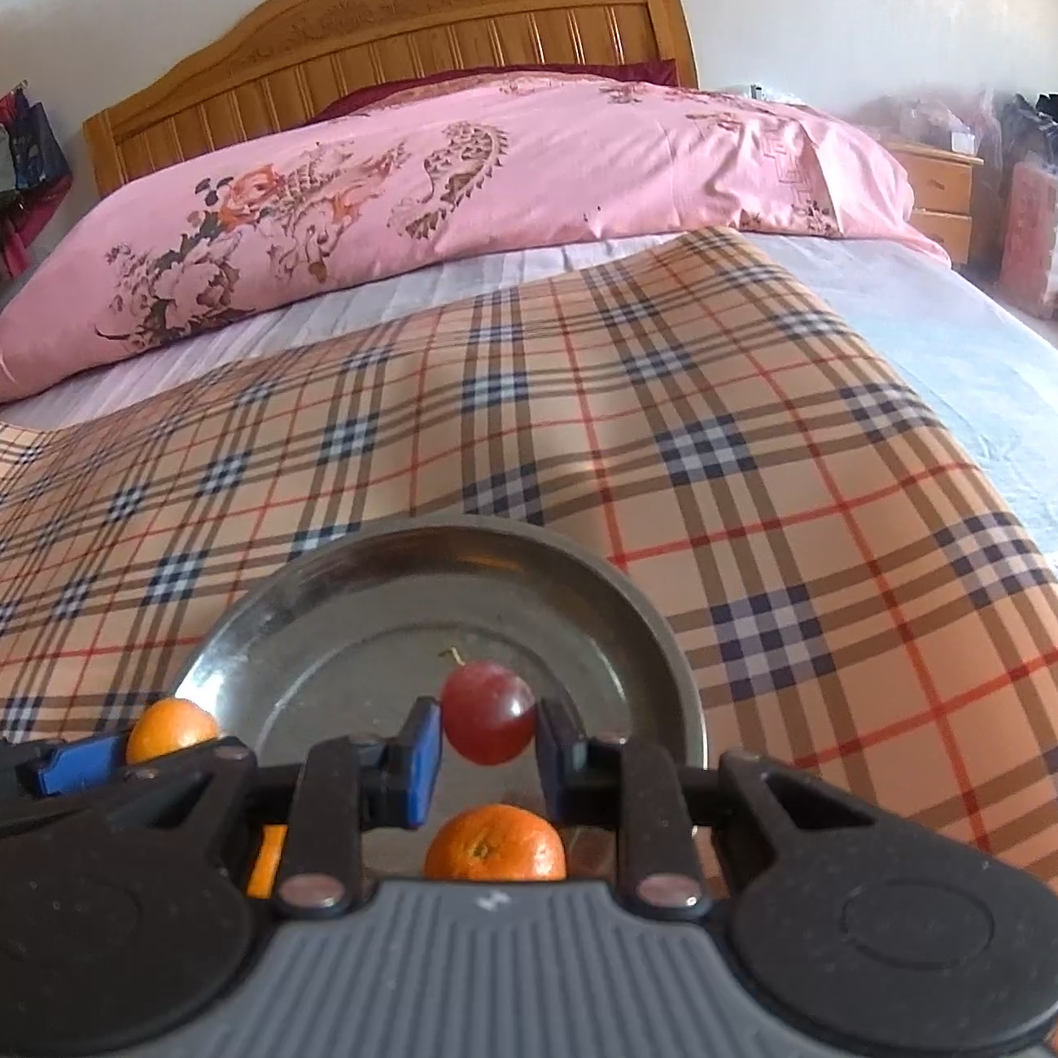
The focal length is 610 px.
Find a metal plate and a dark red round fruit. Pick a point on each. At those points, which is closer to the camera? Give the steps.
Metal plate: pixel (353, 630), depth ≈ 26.2 cm
Dark red round fruit: pixel (488, 706), depth ≈ 13.6 cm
Depths: 13.6 < 26.2
Closer to the camera: dark red round fruit
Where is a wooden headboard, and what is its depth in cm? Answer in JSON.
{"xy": [221, 93], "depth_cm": 131.6}
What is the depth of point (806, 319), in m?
0.313
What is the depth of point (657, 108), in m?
0.718
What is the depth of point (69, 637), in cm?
31.1
